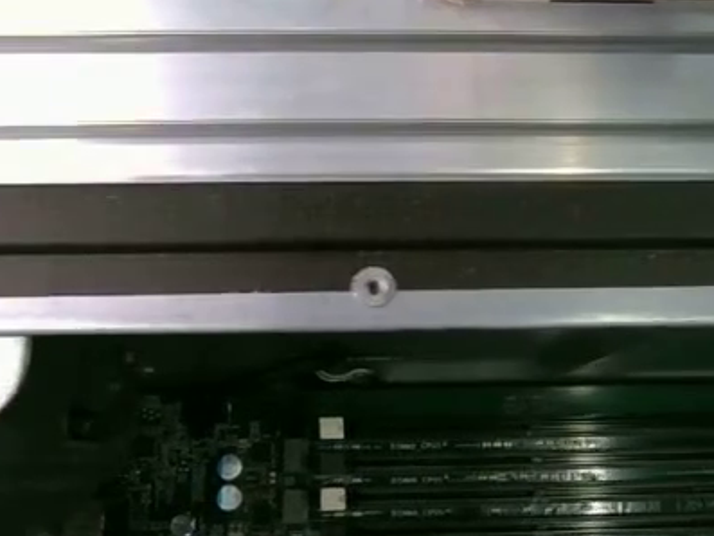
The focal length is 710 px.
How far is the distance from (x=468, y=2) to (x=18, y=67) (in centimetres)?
18.3

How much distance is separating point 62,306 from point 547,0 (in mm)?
269

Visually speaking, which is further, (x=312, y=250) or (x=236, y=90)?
(x=236, y=90)

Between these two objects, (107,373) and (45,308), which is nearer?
(45,308)

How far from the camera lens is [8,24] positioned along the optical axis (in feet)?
0.928

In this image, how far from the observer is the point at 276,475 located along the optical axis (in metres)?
0.220

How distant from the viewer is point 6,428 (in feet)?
0.357

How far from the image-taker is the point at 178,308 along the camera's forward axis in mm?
84

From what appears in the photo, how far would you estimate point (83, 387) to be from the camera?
143mm

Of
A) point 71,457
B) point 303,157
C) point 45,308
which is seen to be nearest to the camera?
point 45,308

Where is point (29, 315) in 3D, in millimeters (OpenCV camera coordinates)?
(-39, 6, 83)

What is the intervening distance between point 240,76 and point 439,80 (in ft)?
0.260

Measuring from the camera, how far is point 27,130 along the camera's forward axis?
27.2 centimetres

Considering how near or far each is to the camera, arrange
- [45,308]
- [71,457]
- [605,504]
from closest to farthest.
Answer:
[45,308] < [71,457] < [605,504]

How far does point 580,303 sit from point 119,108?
23.4cm

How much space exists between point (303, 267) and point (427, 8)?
0.773 feet

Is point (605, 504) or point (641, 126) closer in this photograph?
point (605, 504)

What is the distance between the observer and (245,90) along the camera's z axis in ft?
0.922

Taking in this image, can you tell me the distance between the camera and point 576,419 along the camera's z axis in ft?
0.757

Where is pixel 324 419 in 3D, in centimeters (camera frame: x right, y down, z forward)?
(-1.0, 4.5, 20.8)

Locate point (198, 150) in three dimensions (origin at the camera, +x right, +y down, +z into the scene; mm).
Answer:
(-61, -45, 274)

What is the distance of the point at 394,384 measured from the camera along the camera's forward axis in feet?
0.764

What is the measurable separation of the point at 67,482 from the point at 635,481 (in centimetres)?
17.1
